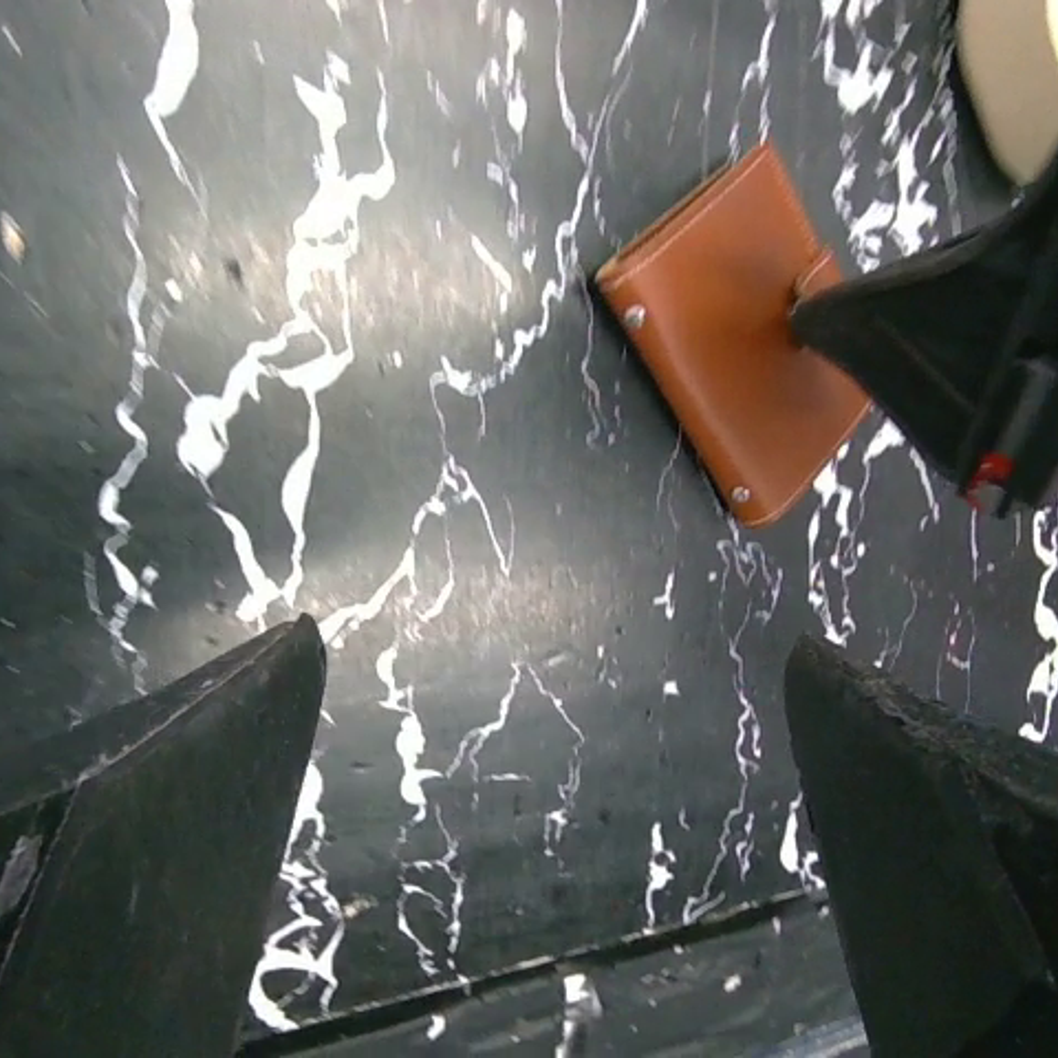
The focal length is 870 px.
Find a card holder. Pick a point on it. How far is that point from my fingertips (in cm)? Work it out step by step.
Where the fingertips would meet: pixel (549, 645), depth ≈ 14.9 cm
Card holder: pixel (719, 331), depth ≈ 27.8 cm
Ahead = object depth − fingertip depth = 27.8 − 14.9 = 12.9 cm
Right of the fingertips ≈ 5.3 cm
Down from the fingertips ≈ -8.4 cm
Straight-line distance = √(ahead² + right² + down²) = √(12.9² + 5.3² + (-8.4)²) = 16.3 cm
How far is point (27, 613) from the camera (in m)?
0.22
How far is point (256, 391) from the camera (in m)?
0.24
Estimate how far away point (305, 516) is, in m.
0.25
